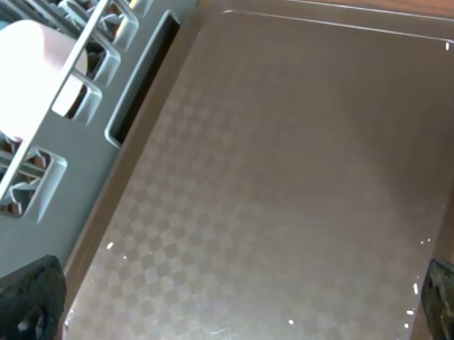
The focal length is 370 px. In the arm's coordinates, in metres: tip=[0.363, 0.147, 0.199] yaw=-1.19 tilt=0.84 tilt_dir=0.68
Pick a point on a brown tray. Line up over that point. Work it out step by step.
Brown tray: at (285, 202)
Spot straight below the gripper: (322, 295)
Error right in the image: about -0.027 m
Error up in the image: about 0.073 m
Image right, in the arm's axes = (cos(yaw), sin(yaw)) = (cos(-1.19), sin(-1.19)) = (0.372, -0.928)
Image up, in the arm's axes = (-sin(yaw), cos(yaw)) = (0.928, 0.372)
Move = error right * image right + error up * image up = -0.027 * (0.372, -0.928) + 0.073 * (0.928, 0.372) = (0.058, 0.052) m
Target = tip + move = (0.363, 0.147) + (0.058, 0.052) = (0.421, 0.199) m
Distance to move = sqrt(0.058^2 + 0.052^2) = 0.078 m
Lined up before the move (within 0.02 m)? 0.078 >= 0.02, so no
